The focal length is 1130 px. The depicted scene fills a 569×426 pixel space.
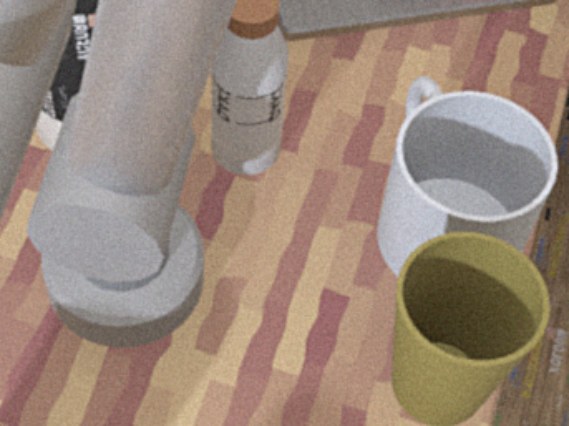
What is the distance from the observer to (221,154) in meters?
0.717

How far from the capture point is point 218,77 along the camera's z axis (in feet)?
2.155

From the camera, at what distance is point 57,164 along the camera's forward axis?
22.23 inches

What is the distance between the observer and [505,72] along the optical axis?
78.2 centimetres

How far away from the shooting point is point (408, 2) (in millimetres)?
797

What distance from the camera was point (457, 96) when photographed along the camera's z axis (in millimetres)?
655

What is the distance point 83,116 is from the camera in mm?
517

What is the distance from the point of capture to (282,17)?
2.570ft
